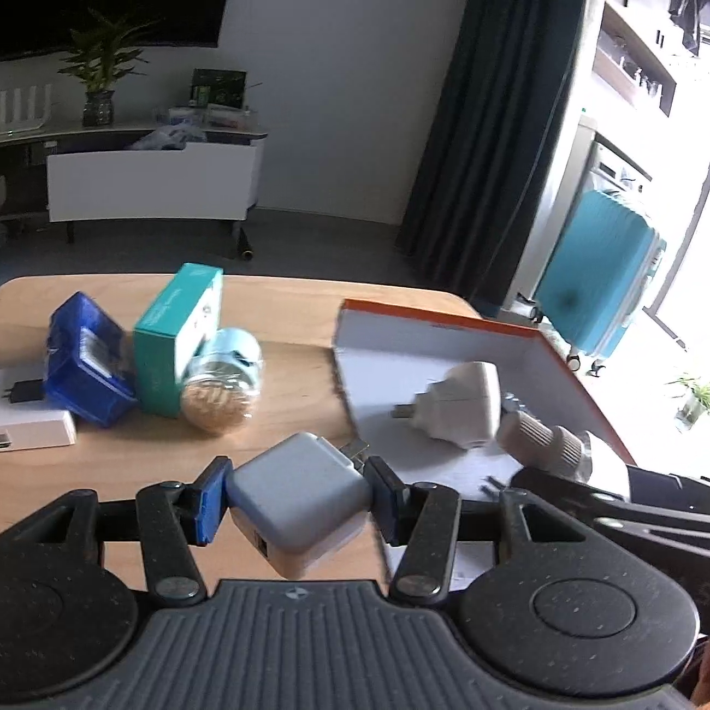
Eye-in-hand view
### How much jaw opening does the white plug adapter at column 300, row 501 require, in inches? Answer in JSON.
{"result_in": 1.7}

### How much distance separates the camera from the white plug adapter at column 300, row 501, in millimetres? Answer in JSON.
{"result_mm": 118}

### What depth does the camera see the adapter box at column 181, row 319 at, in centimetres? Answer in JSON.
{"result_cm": 23.8}

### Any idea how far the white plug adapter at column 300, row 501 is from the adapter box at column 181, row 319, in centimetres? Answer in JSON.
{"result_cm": 15.7}

